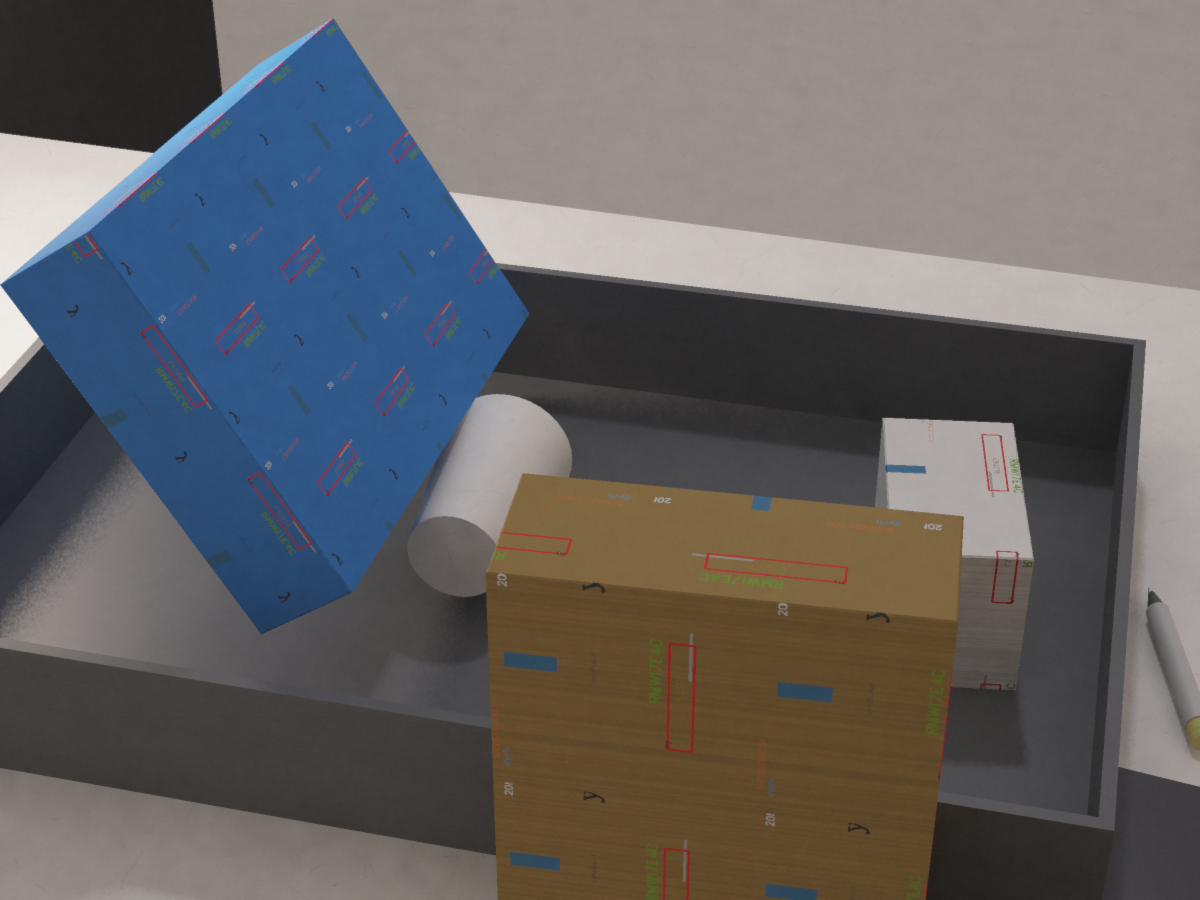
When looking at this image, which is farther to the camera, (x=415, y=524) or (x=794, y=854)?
(x=415, y=524)

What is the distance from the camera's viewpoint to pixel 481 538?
106.8 centimetres

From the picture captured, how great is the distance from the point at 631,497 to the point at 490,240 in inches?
26.66

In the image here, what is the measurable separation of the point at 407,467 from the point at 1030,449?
381 mm

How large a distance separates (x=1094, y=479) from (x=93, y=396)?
562 mm

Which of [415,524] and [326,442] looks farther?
[415,524]

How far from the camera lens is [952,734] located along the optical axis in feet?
3.35

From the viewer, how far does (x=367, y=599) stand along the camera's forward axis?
1110 mm

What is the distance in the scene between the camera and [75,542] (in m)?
1.15

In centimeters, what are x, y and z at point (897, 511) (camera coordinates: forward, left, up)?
(78.5, -10.9, -2.3)

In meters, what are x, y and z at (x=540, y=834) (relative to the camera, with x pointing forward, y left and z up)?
(0.820, 0.023, -0.148)

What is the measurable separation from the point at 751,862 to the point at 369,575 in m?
0.38

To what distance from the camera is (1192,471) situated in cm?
121.3

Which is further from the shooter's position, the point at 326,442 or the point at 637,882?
the point at 326,442

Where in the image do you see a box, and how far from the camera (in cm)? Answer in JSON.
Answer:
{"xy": [278, 324], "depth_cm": 101.3}

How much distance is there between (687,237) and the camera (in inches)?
57.03

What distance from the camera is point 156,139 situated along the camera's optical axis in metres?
1.92

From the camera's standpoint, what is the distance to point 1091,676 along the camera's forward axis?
1.06 metres
